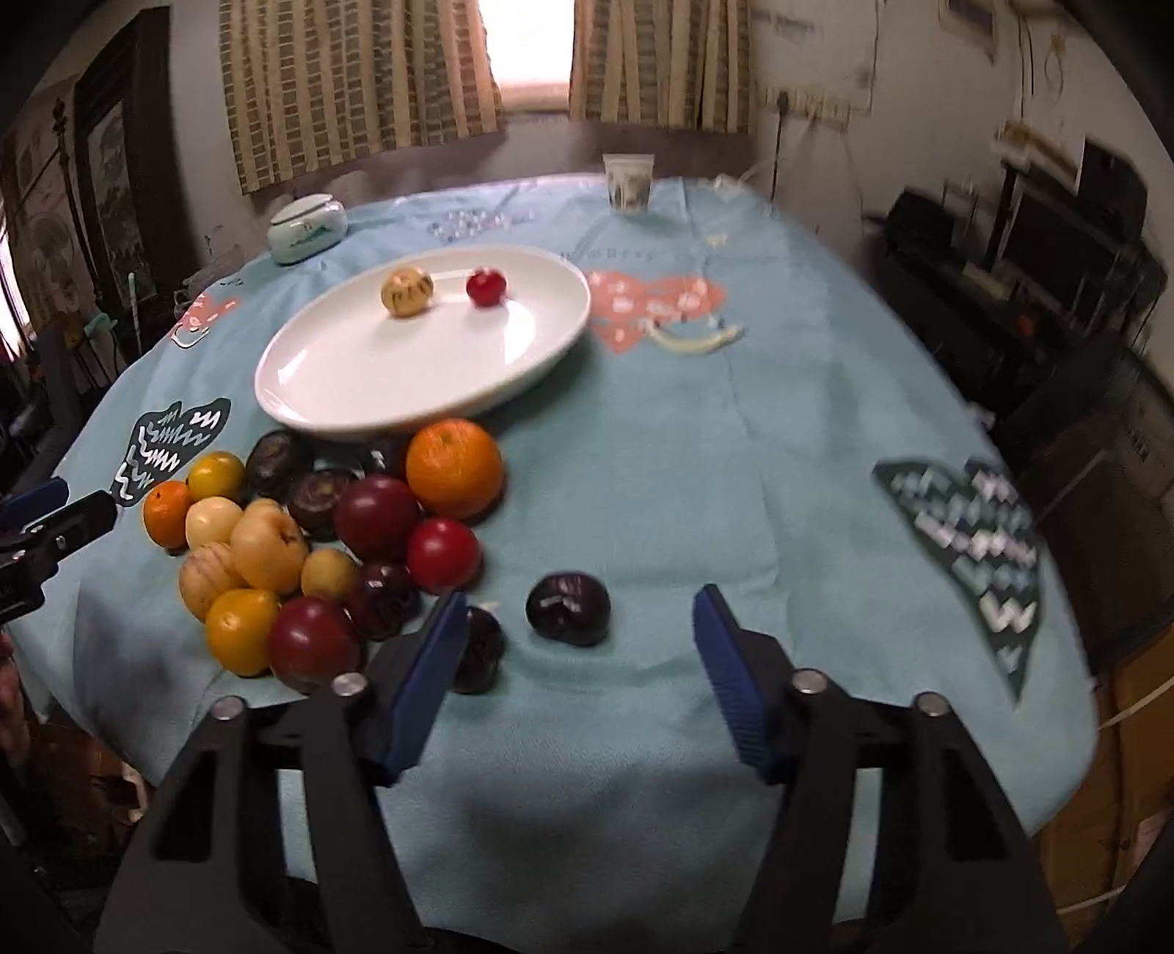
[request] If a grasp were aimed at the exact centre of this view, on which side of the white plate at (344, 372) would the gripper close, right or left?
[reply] right
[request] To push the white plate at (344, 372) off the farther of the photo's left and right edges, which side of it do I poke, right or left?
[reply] left
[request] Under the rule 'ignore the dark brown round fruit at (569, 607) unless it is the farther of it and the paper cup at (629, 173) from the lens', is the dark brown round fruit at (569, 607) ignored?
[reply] yes
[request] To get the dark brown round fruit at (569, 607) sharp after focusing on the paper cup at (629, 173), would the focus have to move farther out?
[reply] no
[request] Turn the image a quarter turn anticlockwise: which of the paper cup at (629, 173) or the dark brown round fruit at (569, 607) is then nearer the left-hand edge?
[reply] the paper cup
